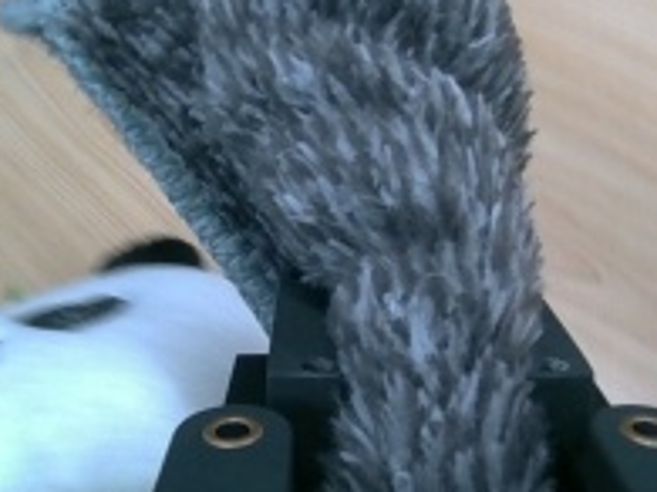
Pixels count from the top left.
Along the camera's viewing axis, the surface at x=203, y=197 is 10.1 cm out.
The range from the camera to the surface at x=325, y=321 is 8.8 cm.
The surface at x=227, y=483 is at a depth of 6.4 cm.
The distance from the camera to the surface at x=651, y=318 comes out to 24.7 cm.
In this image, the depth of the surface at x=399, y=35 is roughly 9.2 cm.
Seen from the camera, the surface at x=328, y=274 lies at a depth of 8.7 cm.
